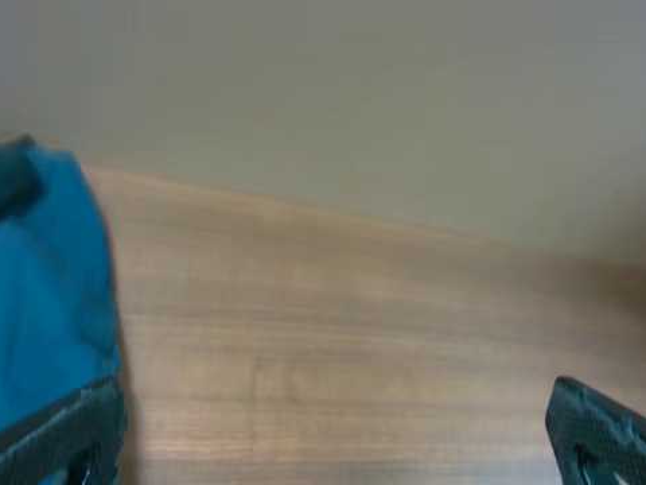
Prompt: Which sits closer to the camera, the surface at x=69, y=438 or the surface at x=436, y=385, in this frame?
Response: The nearer one is the surface at x=69, y=438.

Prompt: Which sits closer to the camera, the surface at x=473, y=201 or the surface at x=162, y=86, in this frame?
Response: The nearer one is the surface at x=162, y=86.

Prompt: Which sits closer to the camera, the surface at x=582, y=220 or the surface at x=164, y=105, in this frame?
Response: The nearer one is the surface at x=164, y=105.

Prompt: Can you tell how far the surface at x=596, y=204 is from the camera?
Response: 0.726 m from the camera.

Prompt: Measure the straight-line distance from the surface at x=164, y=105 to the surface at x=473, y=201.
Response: My estimate is 0.473 m.

